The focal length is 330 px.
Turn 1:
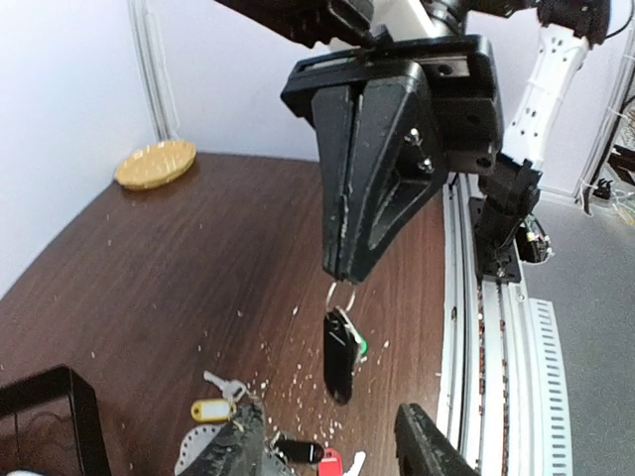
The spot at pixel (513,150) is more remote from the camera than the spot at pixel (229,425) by 30.4 cm.
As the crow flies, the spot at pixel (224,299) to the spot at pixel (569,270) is 52.1 cm.
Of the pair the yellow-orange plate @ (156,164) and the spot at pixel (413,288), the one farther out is the yellow-orange plate @ (156,164).
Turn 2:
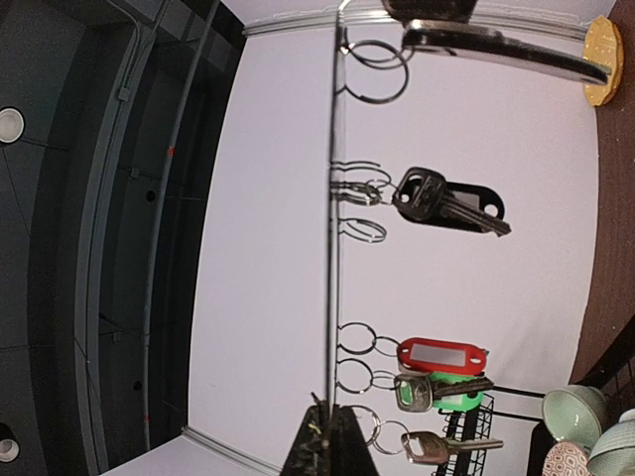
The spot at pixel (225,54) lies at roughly 256.8 cm from the camera.
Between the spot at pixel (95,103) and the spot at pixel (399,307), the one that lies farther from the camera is the spot at pixel (95,103).
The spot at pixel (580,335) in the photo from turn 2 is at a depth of 52.5 cm.
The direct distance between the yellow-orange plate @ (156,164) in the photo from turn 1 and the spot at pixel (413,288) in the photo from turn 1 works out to 60.3 cm.
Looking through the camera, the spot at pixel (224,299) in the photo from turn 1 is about 41.1 cm away.
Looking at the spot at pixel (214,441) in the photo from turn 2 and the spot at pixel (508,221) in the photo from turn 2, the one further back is the spot at pixel (214,441) in the photo from turn 2.
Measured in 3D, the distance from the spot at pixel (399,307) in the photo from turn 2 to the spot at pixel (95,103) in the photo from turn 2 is 241.9 cm.
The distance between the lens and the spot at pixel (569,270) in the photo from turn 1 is 43.9 cm.
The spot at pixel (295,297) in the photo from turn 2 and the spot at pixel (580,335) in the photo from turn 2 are 63.9 cm apart.
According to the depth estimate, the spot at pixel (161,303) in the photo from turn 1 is 40.4 cm from the camera.
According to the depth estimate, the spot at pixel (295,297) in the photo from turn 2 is 77.1 cm from the camera.
